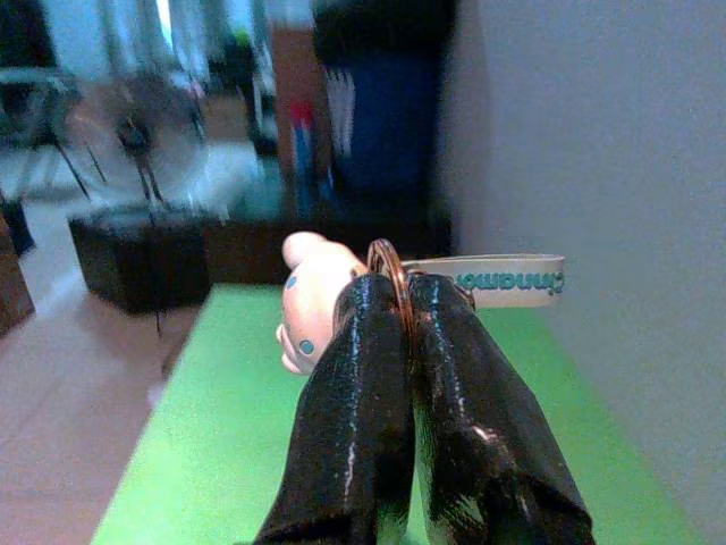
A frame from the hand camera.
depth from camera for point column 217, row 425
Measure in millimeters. It's about 421 mm away.
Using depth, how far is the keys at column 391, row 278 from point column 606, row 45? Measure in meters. Just about 0.449 m.
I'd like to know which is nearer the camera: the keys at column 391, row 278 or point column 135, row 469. The keys at column 391, row 278.
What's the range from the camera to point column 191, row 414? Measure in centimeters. Point column 191, row 414 sits about 43.2 cm away.
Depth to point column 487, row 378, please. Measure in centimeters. Looks like 6.4 cm.
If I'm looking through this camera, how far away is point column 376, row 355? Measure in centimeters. About 6.7 cm.
